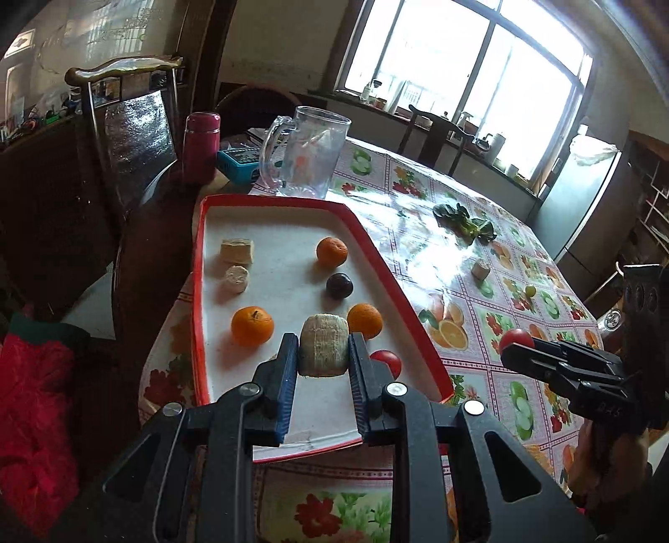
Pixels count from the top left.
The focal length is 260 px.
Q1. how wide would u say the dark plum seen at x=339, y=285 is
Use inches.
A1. roughly 1.1 in

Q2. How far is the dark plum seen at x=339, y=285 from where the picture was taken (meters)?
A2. roughly 0.265 m

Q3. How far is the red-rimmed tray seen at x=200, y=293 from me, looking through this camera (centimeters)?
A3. roughly 21.3 cm

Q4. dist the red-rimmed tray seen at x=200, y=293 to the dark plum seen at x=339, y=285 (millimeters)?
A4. roughly 137 mm

